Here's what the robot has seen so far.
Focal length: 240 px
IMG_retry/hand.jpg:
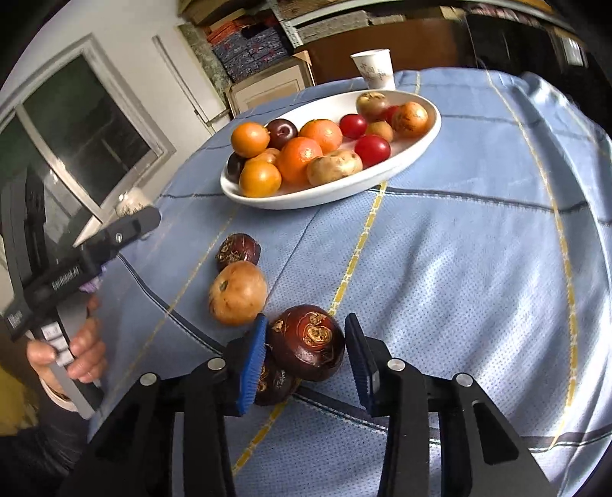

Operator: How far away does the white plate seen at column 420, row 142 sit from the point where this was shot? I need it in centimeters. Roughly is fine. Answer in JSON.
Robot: {"estimate_cm": 15}
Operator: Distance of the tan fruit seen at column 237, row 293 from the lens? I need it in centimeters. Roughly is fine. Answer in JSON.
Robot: {"estimate_cm": 14}
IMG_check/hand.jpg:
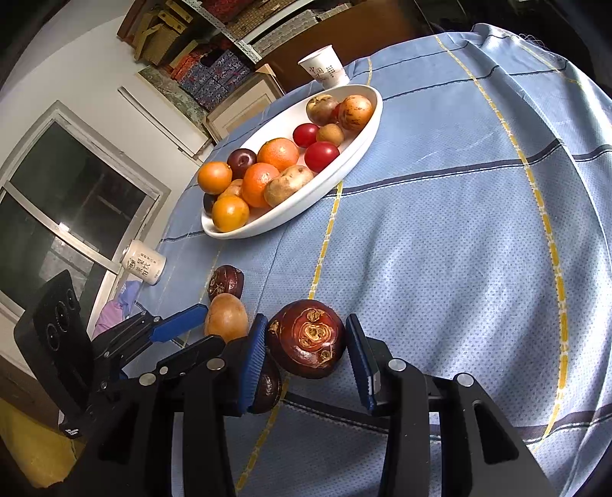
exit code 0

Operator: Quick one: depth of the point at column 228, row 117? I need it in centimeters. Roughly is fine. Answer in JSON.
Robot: {"estimate_cm": 126}
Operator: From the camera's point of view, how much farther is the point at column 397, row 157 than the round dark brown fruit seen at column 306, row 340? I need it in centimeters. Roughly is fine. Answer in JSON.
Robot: {"estimate_cm": 7}
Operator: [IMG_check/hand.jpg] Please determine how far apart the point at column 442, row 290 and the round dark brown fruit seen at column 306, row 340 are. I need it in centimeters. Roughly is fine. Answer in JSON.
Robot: {"estimate_cm": 8}
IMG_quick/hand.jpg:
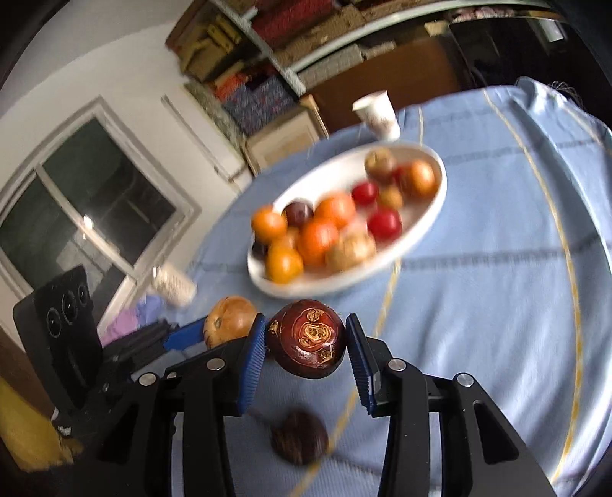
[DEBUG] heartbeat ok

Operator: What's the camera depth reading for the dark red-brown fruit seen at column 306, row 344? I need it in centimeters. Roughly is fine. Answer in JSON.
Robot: {"estimate_cm": 11}
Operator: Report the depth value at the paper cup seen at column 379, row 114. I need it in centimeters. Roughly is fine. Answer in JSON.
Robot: {"estimate_cm": 35}
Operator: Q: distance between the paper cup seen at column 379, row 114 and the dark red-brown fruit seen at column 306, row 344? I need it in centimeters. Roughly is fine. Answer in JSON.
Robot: {"estimate_cm": 41}
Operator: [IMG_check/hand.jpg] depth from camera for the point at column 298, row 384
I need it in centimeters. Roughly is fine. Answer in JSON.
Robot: {"estimate_cm": 13}
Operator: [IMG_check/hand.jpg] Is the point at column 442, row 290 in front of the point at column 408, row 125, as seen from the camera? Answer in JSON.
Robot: {"estimate": true}
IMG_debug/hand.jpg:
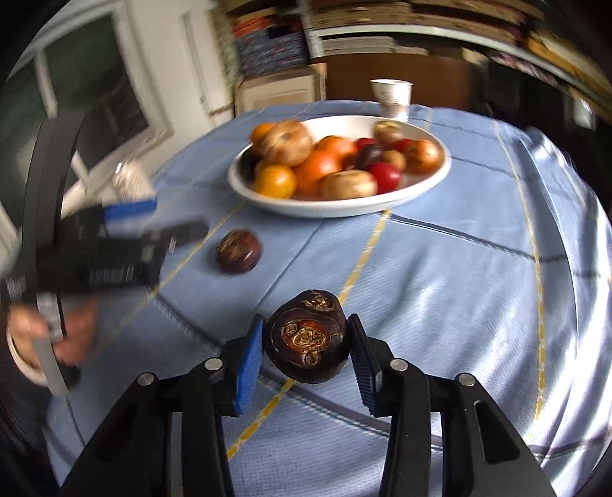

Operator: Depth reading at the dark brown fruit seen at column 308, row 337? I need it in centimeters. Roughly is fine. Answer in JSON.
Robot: {"estimate_cm": 10}
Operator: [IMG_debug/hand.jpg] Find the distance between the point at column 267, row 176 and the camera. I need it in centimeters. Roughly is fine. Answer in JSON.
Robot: {"estimate_cm": 20}
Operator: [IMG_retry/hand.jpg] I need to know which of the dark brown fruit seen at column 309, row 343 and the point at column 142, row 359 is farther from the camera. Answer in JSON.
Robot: {"estimate": "point at column 142, row 359"}
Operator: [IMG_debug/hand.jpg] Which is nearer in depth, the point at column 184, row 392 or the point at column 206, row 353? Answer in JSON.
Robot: {"estimate": "point at column 184, row 392"}
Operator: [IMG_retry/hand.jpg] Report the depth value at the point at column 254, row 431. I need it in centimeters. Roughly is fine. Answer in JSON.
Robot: {"estimate_cm": 11}
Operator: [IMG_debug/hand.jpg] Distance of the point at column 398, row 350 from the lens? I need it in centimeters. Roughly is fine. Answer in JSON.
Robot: {"estimate_cm": 13}
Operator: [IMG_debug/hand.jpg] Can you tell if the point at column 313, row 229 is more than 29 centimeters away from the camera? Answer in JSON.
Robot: {"estimate": false}
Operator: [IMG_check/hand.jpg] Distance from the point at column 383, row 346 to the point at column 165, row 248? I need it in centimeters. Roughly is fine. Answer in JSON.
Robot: {"estimate_cm": 51}
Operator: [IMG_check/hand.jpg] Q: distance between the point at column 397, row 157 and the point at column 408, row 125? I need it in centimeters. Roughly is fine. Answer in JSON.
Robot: {"estimate_cm": 5}
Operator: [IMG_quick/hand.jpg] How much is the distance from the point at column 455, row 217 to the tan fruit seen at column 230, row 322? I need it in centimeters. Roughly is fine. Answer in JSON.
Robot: {"estimate_cm": 21}
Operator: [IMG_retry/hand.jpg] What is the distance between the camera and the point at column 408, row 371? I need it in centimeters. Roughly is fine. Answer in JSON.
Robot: {"estimate_cm": 7}
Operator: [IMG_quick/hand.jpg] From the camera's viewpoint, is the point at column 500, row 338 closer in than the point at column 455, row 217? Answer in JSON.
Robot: {"estimate": true}
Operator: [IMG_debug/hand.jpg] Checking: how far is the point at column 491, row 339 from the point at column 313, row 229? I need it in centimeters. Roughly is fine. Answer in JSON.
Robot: {"estimate_cm": 17}
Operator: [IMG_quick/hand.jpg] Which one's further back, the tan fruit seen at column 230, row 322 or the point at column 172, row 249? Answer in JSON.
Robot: {"estimate": "point at column 172, row 249"}
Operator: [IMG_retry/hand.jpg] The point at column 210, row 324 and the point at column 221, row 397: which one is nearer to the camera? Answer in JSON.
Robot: {"estimate": "point at column 221, row 397"}
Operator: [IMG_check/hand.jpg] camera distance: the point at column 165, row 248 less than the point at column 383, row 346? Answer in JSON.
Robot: {"estimate": false}
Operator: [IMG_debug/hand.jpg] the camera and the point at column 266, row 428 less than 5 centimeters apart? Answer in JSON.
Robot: {"estimate": false}
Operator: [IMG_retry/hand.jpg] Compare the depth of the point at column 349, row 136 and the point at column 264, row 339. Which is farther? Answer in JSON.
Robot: {"estimate": "point at column 349, row 136"}
